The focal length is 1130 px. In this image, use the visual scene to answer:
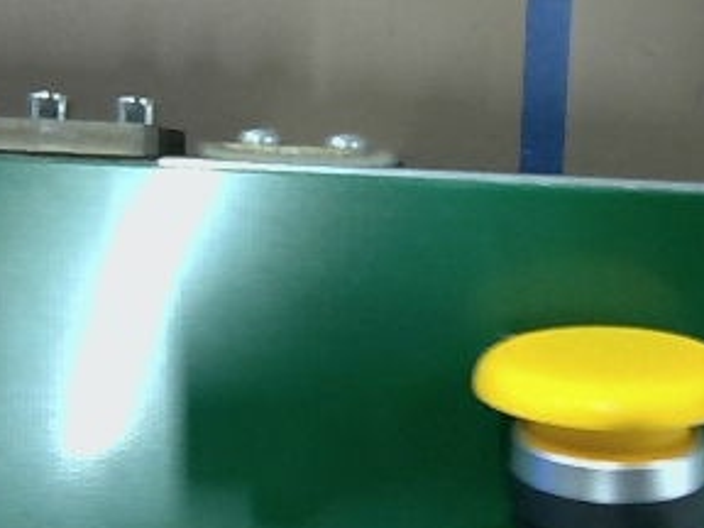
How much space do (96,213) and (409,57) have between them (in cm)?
9.2

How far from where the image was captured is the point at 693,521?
0.178 m

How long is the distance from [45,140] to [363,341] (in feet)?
0.204

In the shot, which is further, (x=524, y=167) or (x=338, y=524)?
(x=524, y=167)

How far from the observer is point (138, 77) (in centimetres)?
25.7

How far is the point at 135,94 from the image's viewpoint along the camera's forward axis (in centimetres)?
25.8

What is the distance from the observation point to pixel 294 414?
192 mm

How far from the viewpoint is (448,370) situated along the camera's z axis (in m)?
0.190

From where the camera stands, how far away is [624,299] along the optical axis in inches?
7.37

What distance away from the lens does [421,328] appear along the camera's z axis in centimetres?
18.9

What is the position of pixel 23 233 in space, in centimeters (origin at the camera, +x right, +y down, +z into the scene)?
(-5.4, -0.5, 19.1)

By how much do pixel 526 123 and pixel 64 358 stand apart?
4.57 inches

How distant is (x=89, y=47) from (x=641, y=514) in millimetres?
159

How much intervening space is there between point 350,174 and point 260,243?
0.019 metres

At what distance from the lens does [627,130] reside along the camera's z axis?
252 millimetres

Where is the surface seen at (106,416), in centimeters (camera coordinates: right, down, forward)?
(-4.1, 2.6, 19.4)

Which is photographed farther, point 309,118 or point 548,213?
point 309,118

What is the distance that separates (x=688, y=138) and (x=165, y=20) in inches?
4.75

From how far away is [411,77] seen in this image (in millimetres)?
253

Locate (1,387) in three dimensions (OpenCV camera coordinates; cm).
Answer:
(-5.9, 2.1, 19.4)

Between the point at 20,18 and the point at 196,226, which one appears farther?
the point at 20,18
